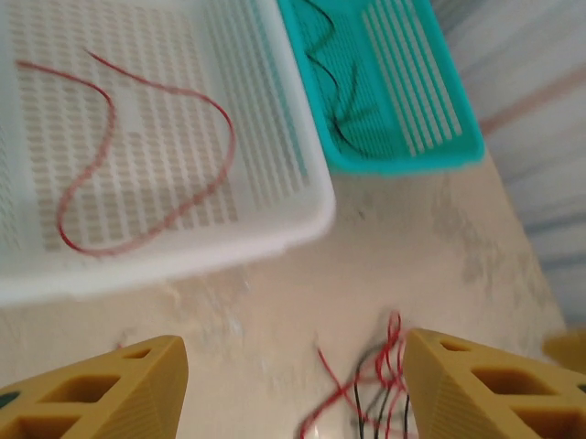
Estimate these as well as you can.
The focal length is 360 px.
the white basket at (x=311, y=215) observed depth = 0.299 m.
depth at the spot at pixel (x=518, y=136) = 0.680 m.
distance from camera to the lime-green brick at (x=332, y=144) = Can't see any lime-green brick.
